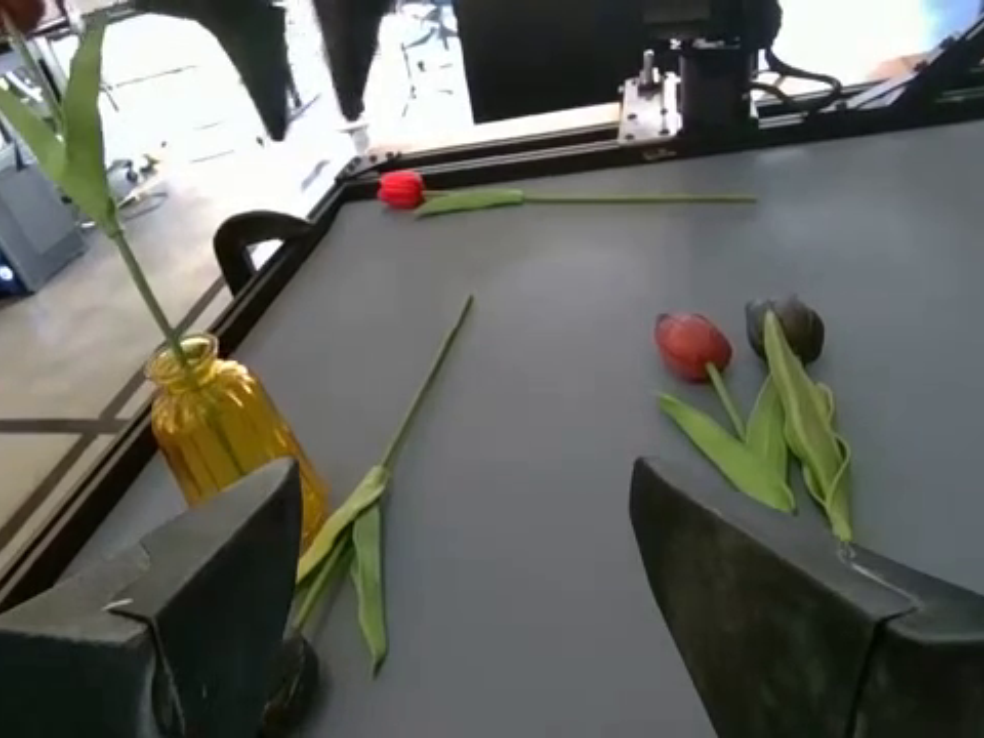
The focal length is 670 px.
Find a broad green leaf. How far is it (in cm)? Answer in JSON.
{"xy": [747, 470], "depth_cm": 30.2}
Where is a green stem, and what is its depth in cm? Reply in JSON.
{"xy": [400, 437], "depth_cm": 38.9}
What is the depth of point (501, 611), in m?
0.28
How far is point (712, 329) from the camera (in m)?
0.36
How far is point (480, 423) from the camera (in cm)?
38.1
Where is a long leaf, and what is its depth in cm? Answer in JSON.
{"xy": [367, 540], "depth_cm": 32.3}
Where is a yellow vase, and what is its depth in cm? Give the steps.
Pixel: (222, 431)
Edges: (178, 482), (281, 419)
Size in pixels = √((281 − 178)² + (482 − 419)²) = 121 px
True size ≈ 5.5 cm
Distance = focal length × true size ÷ size in pixels = 670 × 5.5 ÷ 121 = 30.5 cm
